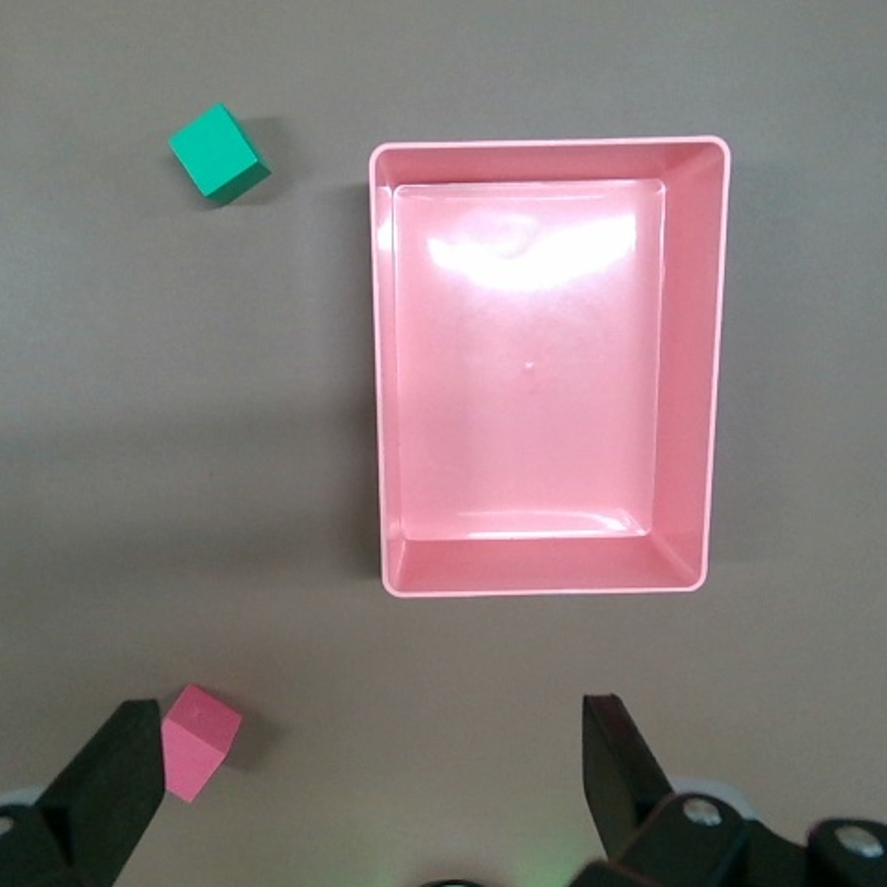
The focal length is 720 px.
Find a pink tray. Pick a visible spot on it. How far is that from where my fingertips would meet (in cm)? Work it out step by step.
Where the fingertips would meet: at (373, 706), depth ≈ 16.4 cm
Pink tray: at (549, 272), depth ≈ 58.1 cm
Ahead = object depth − fingertip depth = 58.1 − 16.4 = 41.7 cm
Right of the fingertips ≈ 11.6 cm
Down from the fingertips ≈ -20.1 cm
Straight-line distance = √(ahead² + right² + down²) = √(41.7² + 11.6² + (-20.1)²) = 47.7 cm
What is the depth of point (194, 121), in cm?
51.4
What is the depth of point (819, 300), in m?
0.58
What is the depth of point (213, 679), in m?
0.66
